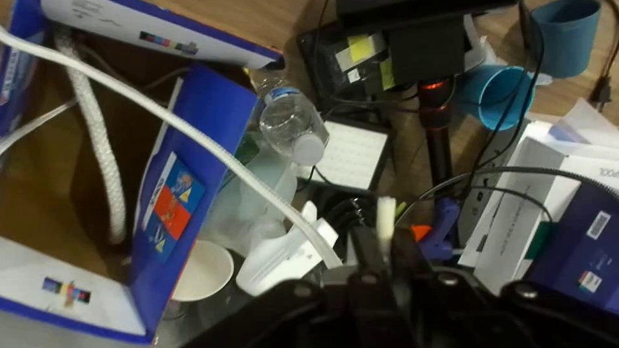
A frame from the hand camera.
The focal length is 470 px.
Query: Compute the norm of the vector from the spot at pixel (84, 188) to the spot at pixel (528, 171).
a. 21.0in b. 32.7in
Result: a
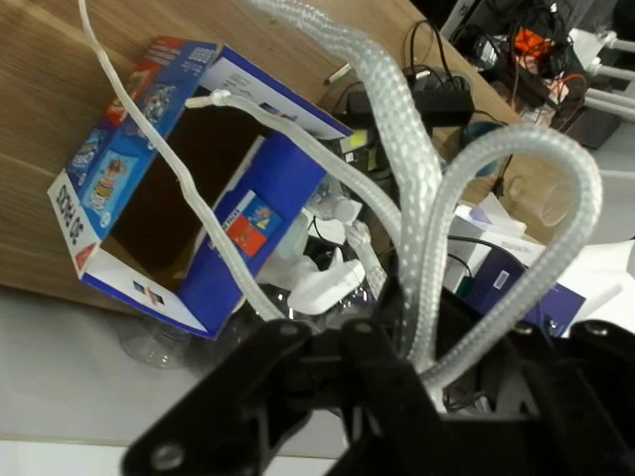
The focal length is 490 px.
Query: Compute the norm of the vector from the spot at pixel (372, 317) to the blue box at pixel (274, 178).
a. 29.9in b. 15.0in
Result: b
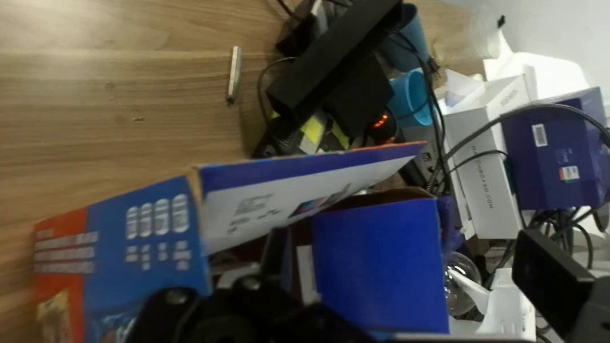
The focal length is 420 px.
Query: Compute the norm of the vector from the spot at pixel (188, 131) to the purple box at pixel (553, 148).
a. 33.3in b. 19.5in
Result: b
